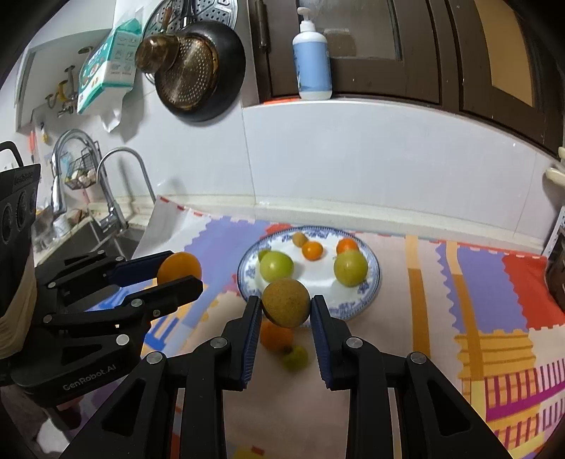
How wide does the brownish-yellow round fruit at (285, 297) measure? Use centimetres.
2.5 centimetres.
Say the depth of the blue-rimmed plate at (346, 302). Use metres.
0.274 metres.
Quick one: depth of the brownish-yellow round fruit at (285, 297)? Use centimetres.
11.0 centimetres.
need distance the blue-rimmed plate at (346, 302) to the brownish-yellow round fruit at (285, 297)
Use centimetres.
19.0 centimetres.
